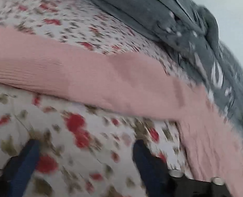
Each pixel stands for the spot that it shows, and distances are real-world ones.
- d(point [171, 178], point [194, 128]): 0.226 m
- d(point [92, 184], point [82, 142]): 0.037 m
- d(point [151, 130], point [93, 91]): 0.088 m
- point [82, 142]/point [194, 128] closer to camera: Point [82, 142]
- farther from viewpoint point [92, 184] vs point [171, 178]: Point [92, 184]
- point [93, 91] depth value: 0.174 m
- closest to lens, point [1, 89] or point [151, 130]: Point [1, 89]
